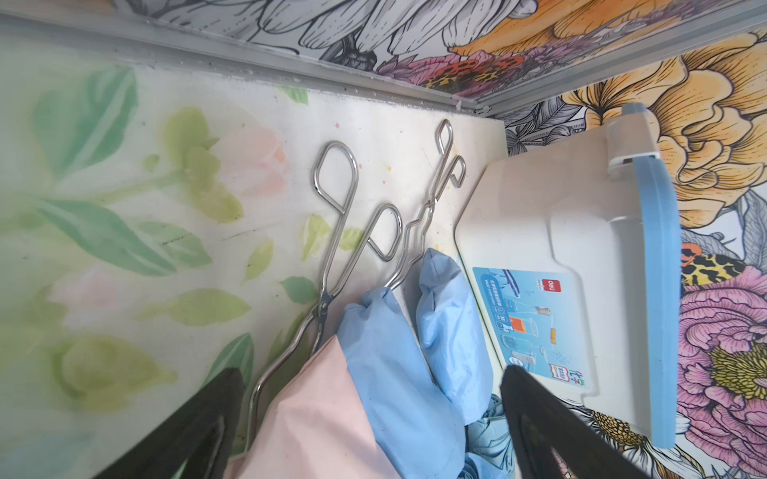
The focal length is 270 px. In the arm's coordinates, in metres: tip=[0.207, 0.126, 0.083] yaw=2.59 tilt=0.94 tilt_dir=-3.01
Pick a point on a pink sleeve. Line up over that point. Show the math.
Pink sleeve: pixel (306, 414)
Going straight down, the gripper lands at: (269, 334)
Gap right in the image ~ 0.000 m
Gap up in the image ~ -0.027 m
Image right, in the arm's axes = (cos(yaw), sin(yaw)) = (cos(2.59), sin(2.59)) = (-0.852, 0.524)
Image up, in the arm's axes = (-sin(yaw), cos(yaw)) = (-0.524, -0.852)
Move = gap right * image right + gap up * image up = 0.000 * (-0.852, 0.524) + (-0.027) * (-0.524, -0.852) = (0.014, 0.023) m
New position = tip + move = (0.207, 0.126) + (0.014, 0.023) = (0.221, 0.149) m
Length of the move = sqrt(0.014**2 + 0.023**2) = 0.027 m
Already lined up (within 0.02 m)? 0.027 >= 0.02, so no
